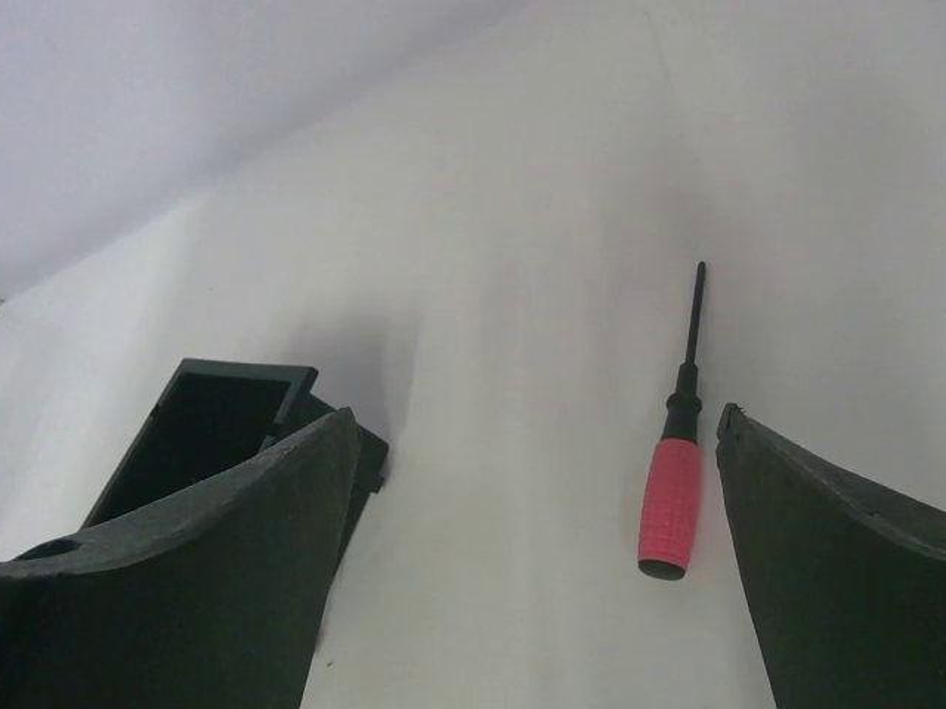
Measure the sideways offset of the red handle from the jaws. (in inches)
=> 2.0 inches right.
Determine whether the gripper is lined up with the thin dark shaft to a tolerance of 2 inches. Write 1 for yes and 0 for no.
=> 0
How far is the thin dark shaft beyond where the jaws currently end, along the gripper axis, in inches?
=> Roughly 5.0 inches.
